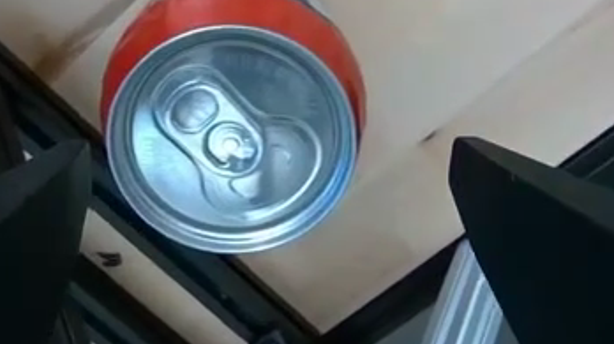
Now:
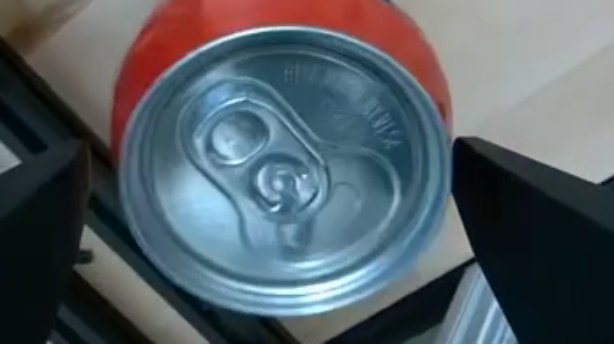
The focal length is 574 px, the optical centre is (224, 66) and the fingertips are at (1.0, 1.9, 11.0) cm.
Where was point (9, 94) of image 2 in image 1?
[39, 116]
